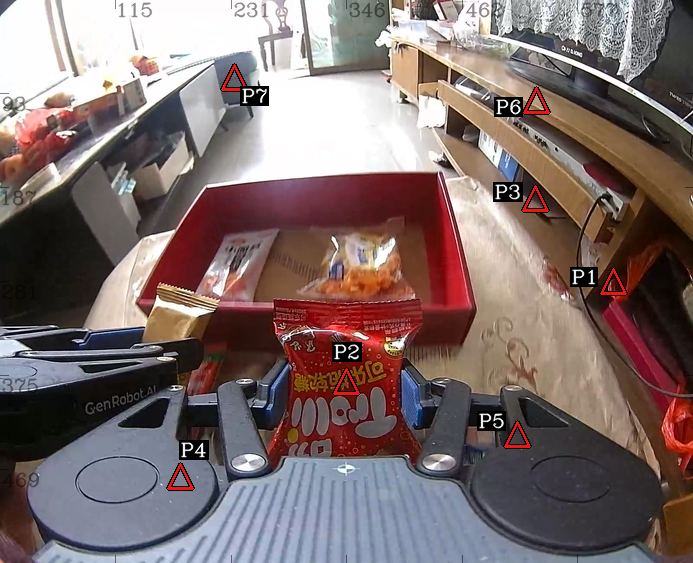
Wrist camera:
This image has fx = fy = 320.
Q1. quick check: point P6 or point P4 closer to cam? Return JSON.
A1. {"estimate": "point P4"}

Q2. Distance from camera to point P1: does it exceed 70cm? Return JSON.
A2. {"estimate": false}

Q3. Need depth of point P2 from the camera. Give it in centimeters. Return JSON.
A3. {"estimate_cm": 12.7}

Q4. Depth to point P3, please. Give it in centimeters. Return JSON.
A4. {"estimate_cm": 63.9}

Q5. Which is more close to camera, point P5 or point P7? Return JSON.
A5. {"estimate": "point P5"}

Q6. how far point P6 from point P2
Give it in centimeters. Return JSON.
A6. {"estimate_cm": 58.6}

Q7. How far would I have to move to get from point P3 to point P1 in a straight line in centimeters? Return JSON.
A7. {"estimate_cm": 32.4}

